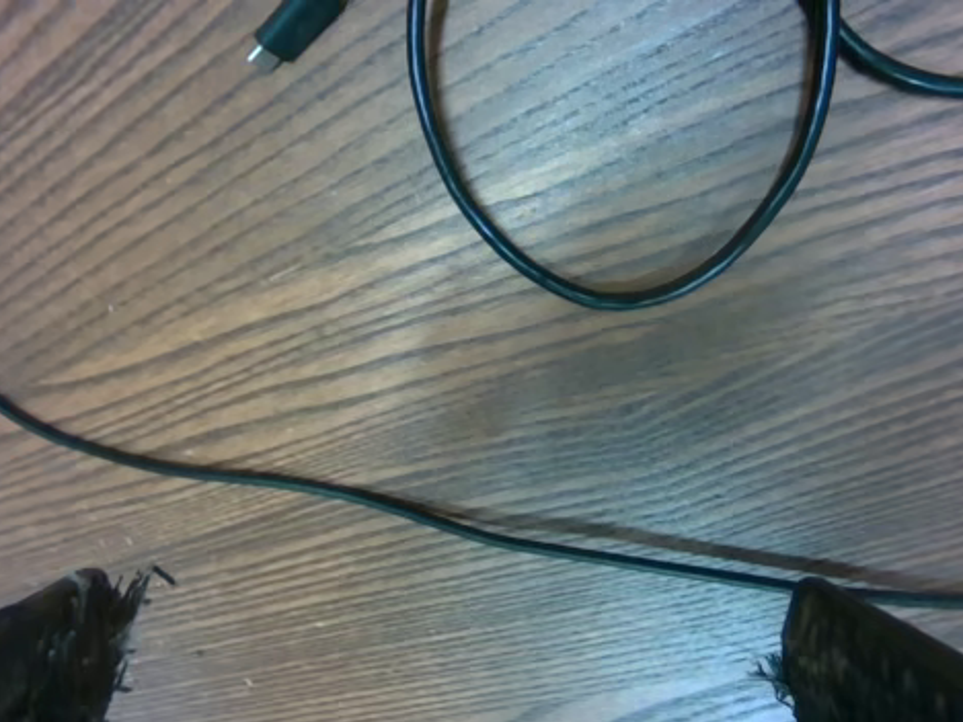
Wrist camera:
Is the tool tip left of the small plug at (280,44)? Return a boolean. false
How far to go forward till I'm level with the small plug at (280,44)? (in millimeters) 137
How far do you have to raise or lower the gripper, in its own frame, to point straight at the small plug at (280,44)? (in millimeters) up by 76
